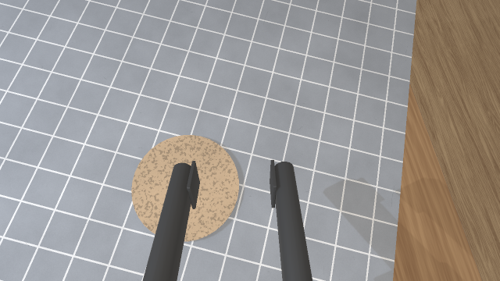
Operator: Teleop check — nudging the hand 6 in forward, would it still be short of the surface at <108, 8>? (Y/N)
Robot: Y
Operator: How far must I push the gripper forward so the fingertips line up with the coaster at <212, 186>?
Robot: Roughly 1.7 in ahead of the tips.
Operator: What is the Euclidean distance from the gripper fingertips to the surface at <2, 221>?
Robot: My estimate: 8.2 in.
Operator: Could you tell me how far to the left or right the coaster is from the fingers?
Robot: Looks like 0.9 in left.
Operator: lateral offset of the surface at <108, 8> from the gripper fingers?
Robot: Roughly 5.4 in left.
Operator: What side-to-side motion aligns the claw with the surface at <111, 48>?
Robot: From here, 5.1 in left.
